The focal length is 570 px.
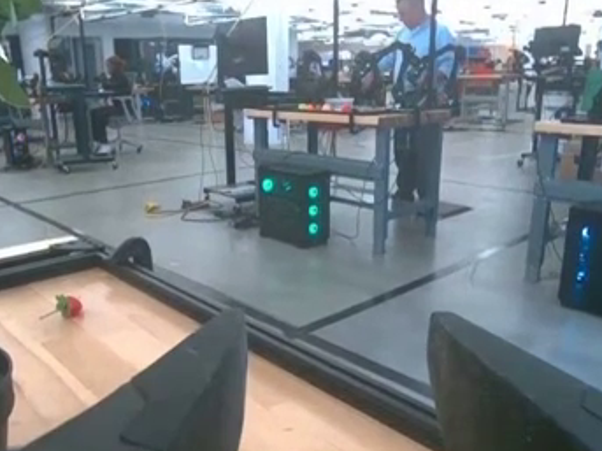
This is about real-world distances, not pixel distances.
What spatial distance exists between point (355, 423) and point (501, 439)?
39.1cm

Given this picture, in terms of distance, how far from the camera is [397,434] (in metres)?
0.430

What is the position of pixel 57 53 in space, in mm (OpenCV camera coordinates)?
(-2000, -1406, 4624)

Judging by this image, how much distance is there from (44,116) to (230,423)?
17.511 ft

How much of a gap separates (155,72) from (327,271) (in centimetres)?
286.1

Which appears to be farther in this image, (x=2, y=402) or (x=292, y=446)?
(x=292, y=446)

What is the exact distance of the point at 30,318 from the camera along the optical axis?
0.642 m

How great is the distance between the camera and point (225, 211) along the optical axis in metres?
3.883

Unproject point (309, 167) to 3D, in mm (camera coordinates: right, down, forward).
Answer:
(48, -332, 3298)

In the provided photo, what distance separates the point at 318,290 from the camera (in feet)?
8.691

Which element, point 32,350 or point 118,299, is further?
point 118,299

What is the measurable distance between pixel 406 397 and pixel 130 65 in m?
4.861

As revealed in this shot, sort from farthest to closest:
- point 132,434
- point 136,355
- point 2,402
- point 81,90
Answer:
point 81,90 > point 136,355 > point 2,402 > point 132,434

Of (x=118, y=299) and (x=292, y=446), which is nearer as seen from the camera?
(x=292, y=446)

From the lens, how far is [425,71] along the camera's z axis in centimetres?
308.1

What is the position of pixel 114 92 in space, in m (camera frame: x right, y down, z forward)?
(-1.575, -1.124, 4.783)

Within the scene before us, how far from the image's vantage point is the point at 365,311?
243.3cm

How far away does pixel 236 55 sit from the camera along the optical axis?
12.283 feet

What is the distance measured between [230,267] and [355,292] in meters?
0.690

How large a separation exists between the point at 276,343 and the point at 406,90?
277.3cm

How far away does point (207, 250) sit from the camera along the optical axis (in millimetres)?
3192

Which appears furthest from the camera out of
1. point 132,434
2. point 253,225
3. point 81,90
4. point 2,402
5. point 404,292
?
point 81,90

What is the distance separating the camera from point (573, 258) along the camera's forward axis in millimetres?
2490
